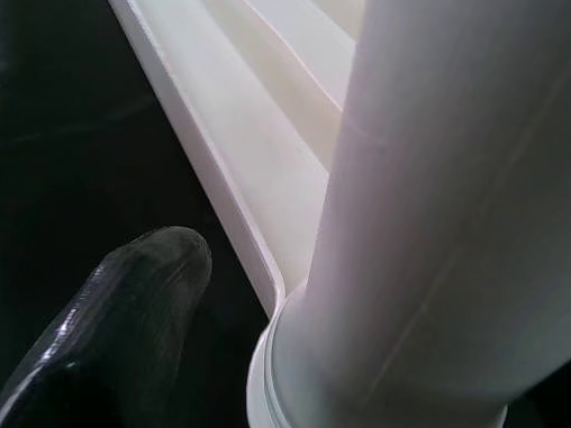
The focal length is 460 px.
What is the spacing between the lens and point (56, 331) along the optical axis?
6.6 cm

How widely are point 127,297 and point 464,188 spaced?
5.5 centimetres

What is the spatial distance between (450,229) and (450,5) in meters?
0.037

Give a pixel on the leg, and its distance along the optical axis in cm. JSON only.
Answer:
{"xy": [464, 185], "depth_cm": 7.3}

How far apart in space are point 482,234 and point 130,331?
5.7 centimetres

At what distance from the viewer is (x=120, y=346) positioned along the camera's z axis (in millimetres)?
62

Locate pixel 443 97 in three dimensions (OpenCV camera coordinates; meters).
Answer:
(0.025, -0.018, 0.070)

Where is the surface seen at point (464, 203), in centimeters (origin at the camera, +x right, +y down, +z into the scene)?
(3.0, -0.2, 7.4)

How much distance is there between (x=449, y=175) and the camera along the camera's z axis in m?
0.074

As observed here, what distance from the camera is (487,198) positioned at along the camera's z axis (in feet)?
0.234

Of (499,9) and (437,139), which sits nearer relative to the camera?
(499,9)

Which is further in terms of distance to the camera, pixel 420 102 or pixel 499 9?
pixel 420 102

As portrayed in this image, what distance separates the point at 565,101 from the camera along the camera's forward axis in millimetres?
49

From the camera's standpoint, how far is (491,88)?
6.3 centimetres

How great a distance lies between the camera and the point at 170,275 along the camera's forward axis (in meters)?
0.078

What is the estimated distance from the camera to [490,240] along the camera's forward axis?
7.6cm
